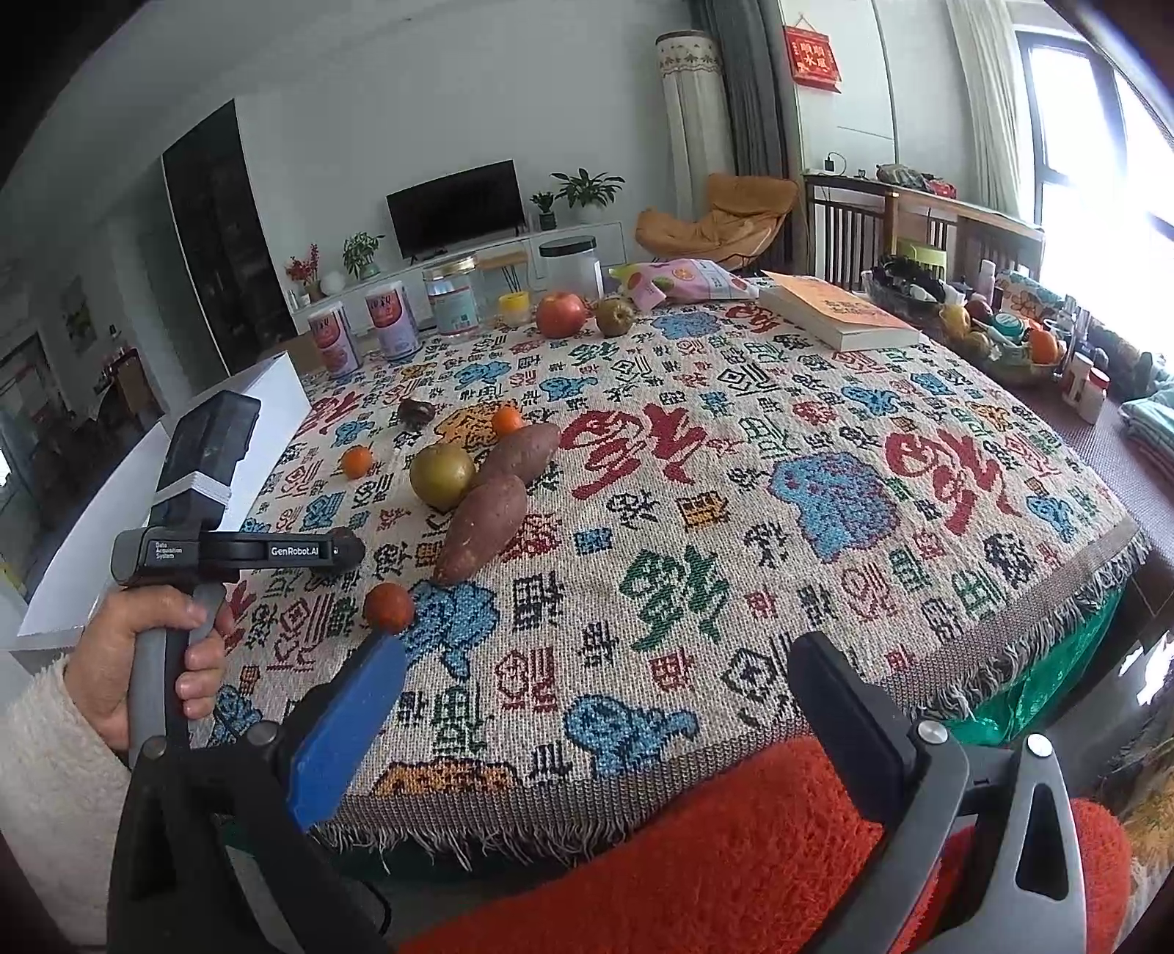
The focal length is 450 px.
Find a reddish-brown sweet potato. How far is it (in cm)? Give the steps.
Location: (491, 511)
Edge pixels: (439, 584), (517, 477)
Size in the image = sqrt((517 - 439)^2 + (584 - 477)^2) = 132 px
True size: about 8.6 cm
Distance = focal length * true size / size in the image = 450 * 8.6 / 132 = 29.3 cm
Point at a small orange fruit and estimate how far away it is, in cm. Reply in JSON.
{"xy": [356, 461], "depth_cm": 39.0}
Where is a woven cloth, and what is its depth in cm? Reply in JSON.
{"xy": [743, 485], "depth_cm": 30.8}
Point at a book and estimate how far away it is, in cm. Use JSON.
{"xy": [841, 319], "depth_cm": 44.1}
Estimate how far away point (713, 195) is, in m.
2.093
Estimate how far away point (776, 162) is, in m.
1.855
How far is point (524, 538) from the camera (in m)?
0.301
